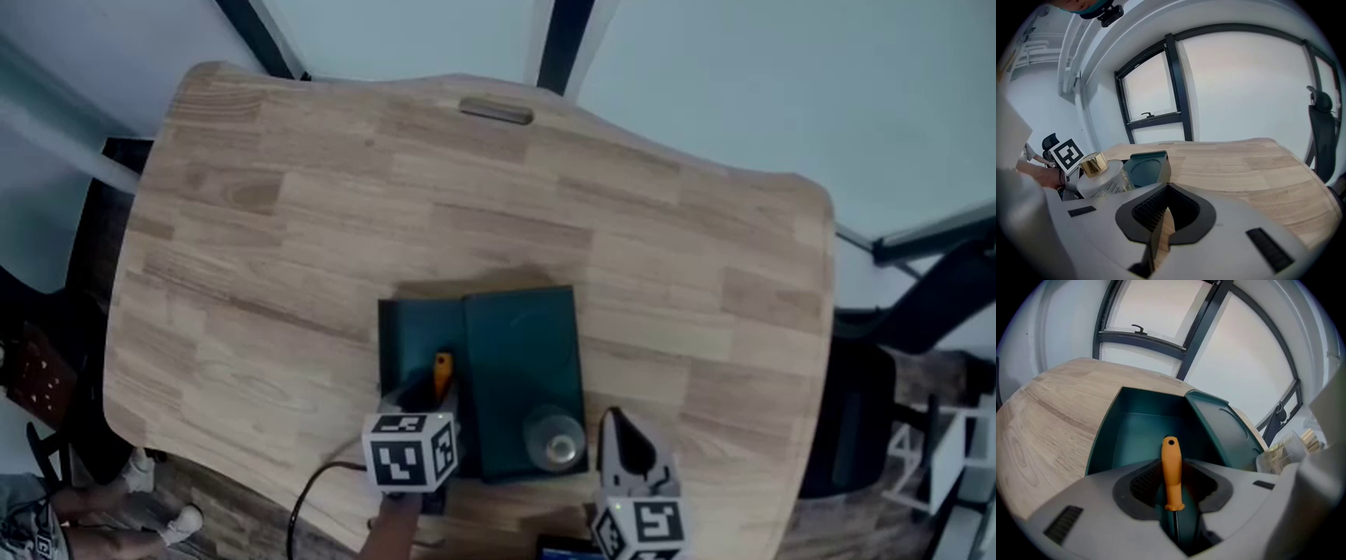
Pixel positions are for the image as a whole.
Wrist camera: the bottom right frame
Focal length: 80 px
Prompt: How far is point column 1176, row 494 from me, looking through this camera? [m]
Response: 0.087

Prompt: depth check: the dark green open drawer at column 1135, row 435 beyond point column 1227, row 386?
Response: no

Prompt: Does point column 1105, row 456 appear deeper in the image than point column 1227, row 359?
Response: no

